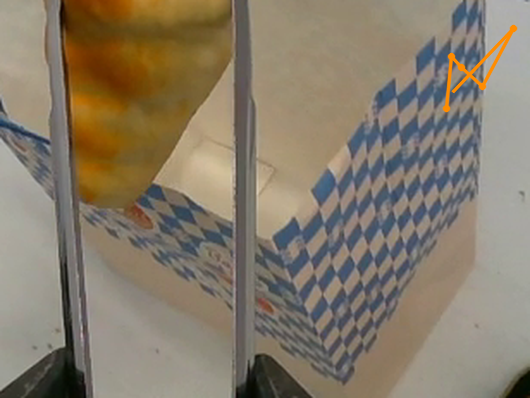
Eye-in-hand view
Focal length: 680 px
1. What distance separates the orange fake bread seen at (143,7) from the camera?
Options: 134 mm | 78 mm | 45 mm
134 mm
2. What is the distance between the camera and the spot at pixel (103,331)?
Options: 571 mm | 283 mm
571 mm
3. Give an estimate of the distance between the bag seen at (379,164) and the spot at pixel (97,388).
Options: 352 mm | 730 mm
352 mm
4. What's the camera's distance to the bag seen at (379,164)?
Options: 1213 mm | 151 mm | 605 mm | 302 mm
302 mm
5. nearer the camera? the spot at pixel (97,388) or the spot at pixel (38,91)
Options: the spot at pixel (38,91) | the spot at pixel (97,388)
the spot at pixel (38,91)
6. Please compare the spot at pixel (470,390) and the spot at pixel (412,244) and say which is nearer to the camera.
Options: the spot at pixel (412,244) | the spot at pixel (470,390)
the spot at pixel (412,244)
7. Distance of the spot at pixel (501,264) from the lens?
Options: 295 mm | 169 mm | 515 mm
515 mm
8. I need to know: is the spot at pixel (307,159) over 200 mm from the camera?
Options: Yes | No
Yes
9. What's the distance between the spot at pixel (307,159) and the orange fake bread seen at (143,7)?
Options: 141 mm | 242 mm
141 mm
